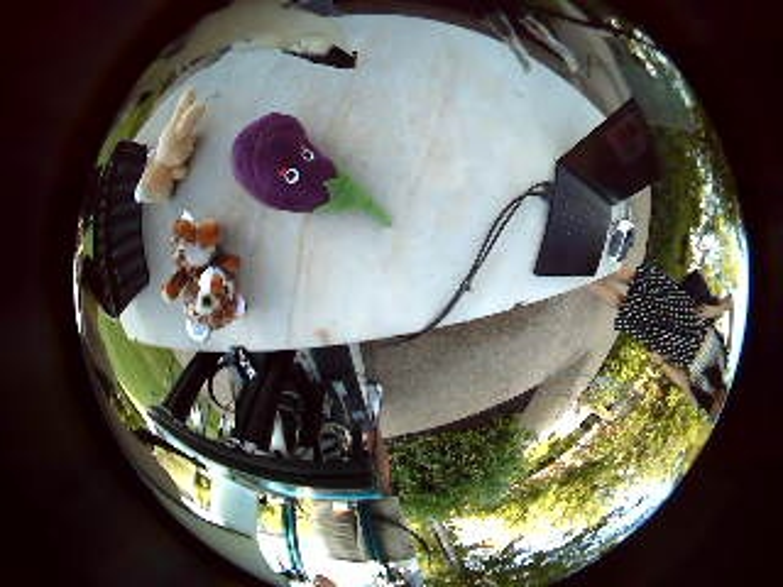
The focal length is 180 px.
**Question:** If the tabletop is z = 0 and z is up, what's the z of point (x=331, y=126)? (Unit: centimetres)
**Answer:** around 0.0 centimeters

